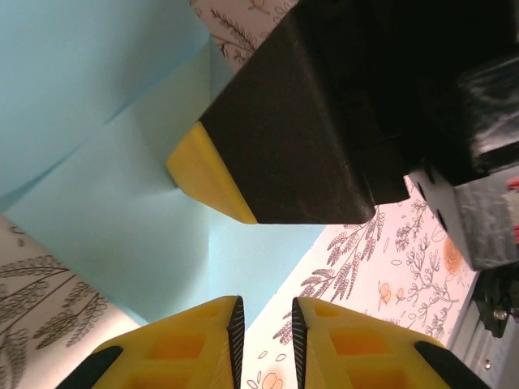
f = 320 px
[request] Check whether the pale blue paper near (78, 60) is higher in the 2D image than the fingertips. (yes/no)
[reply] yes
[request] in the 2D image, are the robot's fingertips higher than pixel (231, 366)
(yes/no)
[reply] yes
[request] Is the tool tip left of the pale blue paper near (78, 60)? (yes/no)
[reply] no
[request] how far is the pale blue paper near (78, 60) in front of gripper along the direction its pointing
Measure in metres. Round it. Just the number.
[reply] 0.04
